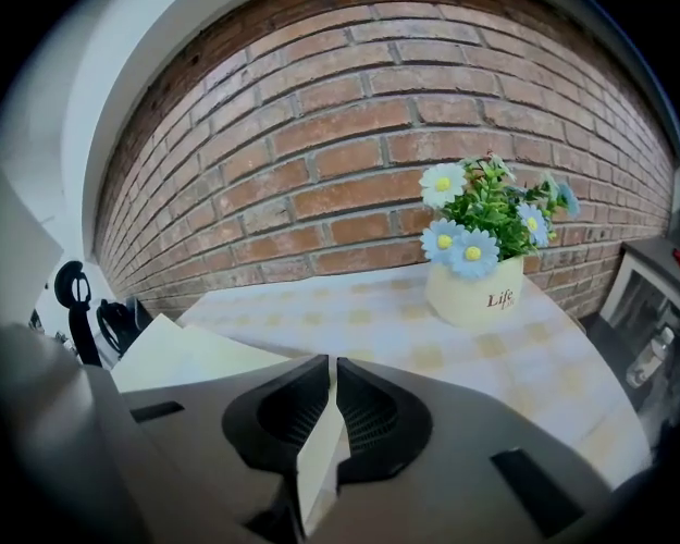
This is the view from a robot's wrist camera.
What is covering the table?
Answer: The table is covered with a white and pale yellow checkered cloth.
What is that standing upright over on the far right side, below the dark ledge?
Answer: It looks like a clear bottle with a white cap.
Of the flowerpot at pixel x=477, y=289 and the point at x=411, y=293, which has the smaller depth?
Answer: The flowerpot at pixel x=477, y=289
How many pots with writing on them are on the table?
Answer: Just one.
